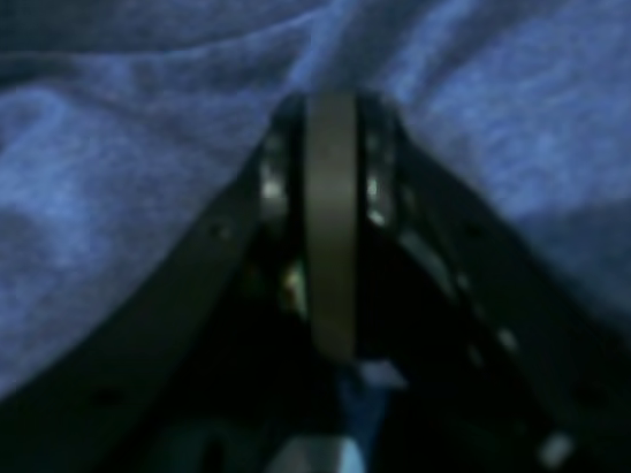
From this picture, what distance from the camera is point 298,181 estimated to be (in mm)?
96

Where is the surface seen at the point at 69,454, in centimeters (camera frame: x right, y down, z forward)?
(-1.9, 1.7, 5.4)

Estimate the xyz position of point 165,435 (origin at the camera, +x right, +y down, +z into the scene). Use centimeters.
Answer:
(-1.3, 1.8, 6.2)

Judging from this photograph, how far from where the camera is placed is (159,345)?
66 mm

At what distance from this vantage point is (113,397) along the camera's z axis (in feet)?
0.197

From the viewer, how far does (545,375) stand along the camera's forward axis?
2.32 inches

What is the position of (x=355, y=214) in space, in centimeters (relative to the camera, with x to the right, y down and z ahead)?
(0.6, -0.3, 9.1)

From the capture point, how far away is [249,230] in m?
0.084

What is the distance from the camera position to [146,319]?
0.230ft

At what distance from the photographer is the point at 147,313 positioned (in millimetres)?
71

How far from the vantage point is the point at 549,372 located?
0.060 m

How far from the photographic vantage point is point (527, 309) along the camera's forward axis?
6.8 cm
